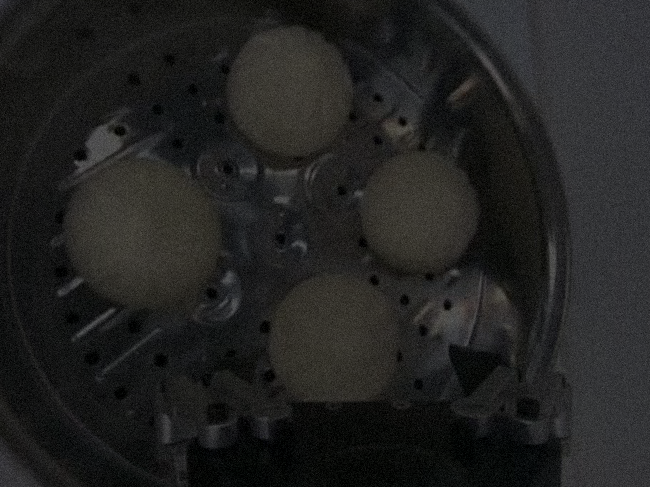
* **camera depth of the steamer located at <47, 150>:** 25.4 cm
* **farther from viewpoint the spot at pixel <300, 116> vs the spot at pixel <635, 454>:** the spot at pixel <635, 454>
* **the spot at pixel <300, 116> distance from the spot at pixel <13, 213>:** 15.6 cm
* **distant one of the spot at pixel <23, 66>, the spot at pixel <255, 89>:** the spot at pixel <255, 89>
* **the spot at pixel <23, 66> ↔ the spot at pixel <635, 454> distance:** 56.3 cm
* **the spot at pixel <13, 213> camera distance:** 23.7 cm
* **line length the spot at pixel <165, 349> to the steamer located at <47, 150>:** 12.4 cm
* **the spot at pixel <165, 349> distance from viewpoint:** 25.7 cm
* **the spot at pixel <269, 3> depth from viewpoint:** 29.2 cm
